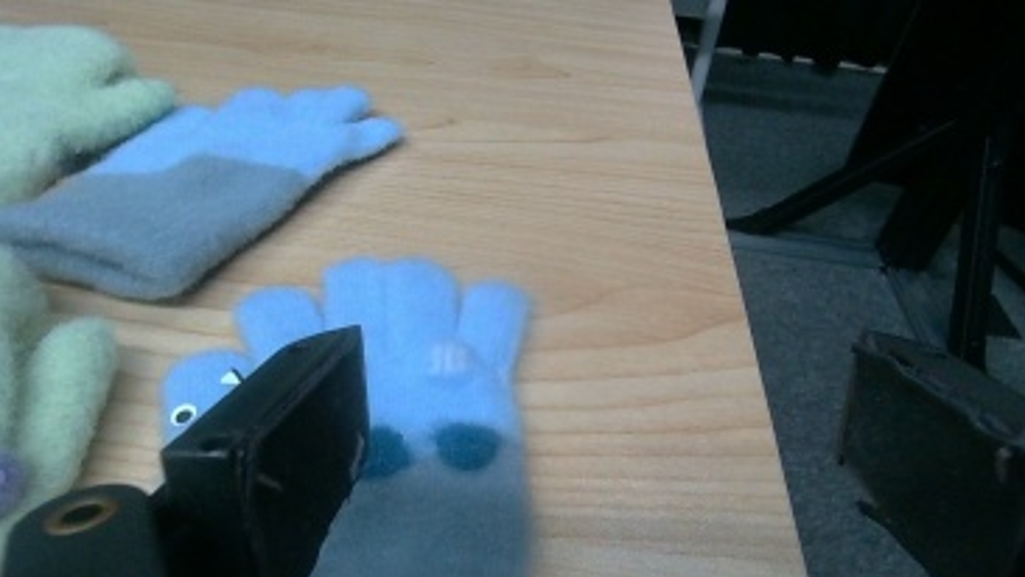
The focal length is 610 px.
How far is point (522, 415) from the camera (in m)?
0.150
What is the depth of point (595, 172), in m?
0.236
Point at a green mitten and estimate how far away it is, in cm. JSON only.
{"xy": [35, 368], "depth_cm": 13.1}
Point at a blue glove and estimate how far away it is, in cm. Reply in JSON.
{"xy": [130, 231], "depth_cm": 16.0}
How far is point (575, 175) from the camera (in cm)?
23.4
